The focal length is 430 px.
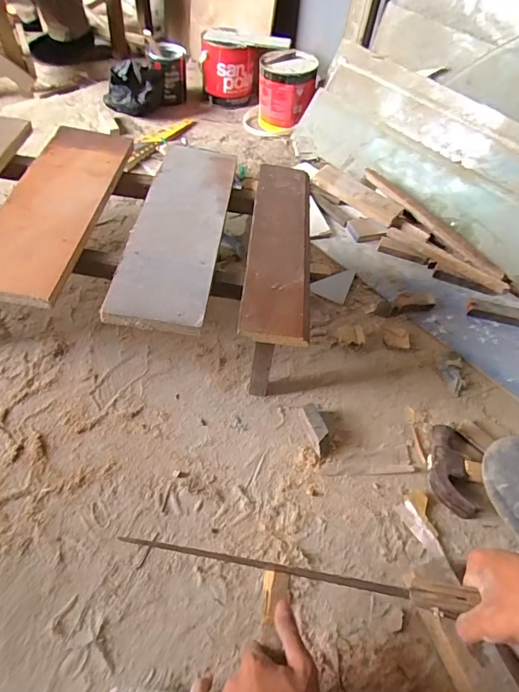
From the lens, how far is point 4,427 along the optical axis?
2.014ft

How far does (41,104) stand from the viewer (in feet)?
3.741

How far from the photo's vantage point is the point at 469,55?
90.8cm

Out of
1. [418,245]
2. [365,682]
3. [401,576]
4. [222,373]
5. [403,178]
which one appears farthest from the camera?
[403,178]

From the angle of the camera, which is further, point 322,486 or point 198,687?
point 322,486

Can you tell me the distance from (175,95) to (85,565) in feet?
3.837

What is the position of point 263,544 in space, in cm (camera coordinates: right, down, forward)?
(0.5, 25.7, 55.4)

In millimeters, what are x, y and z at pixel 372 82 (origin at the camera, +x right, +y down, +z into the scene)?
(272, -637, 1035)

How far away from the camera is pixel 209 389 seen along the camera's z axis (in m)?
0.684

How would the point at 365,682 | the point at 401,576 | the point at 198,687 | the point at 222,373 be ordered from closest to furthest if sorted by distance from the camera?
the point at 198,687, the point at 365,682, the point at 401,576, the point at 222,373

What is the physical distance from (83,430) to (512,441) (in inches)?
22.84

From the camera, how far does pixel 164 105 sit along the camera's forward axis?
3.901 ft

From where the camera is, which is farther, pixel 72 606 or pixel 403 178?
pixel 403 178

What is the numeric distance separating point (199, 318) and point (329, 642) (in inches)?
15.86

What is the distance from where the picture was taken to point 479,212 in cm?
91.3

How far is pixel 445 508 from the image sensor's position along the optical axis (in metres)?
0.606

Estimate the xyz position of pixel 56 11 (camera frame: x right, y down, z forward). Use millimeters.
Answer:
(-588, -966, 1239)

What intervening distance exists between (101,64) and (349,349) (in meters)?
1.269

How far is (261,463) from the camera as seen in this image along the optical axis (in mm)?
618

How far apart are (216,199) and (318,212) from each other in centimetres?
41.1

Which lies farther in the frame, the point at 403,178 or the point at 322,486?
the point at 403,178

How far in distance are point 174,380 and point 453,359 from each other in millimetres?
485

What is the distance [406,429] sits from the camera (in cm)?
67.4
